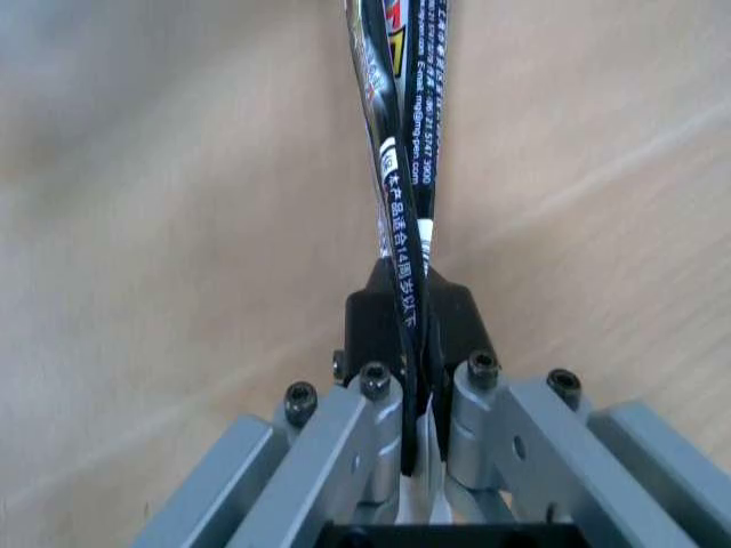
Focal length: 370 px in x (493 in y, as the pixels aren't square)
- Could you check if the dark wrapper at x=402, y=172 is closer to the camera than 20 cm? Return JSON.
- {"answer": true}
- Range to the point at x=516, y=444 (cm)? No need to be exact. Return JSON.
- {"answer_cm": 8}
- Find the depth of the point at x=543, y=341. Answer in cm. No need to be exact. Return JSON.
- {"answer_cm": 14}
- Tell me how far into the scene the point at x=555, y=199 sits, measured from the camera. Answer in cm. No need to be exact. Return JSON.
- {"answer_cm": 16}
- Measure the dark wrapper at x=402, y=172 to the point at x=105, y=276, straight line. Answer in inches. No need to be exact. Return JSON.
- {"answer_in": 7}
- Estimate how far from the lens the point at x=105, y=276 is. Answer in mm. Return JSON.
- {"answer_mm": 201}
